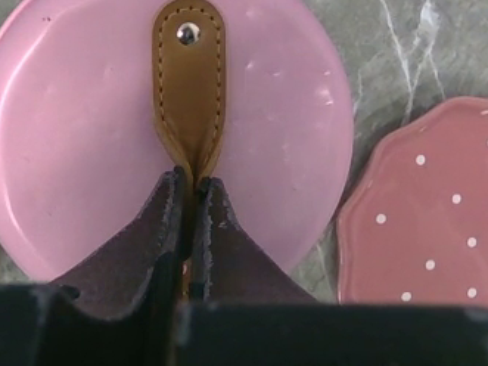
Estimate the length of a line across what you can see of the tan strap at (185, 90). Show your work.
Actual size ~ 1.8 cm
Edge pixels: (154, 90), (226, 90)
Size in pixels = 226 - 154 = 72 px
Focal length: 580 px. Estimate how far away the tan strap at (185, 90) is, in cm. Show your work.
Depth = focal length * actual size / size in pixels = 580 * 1.8 / 72 = 14.5 cm
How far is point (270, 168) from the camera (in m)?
0.159
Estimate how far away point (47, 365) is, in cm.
3.8
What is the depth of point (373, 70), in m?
0.361
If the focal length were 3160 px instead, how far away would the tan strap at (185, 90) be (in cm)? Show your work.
Depth = focal length * actual size / size in pixels = 3160 * 1.8 / 72 = 79.0 cm
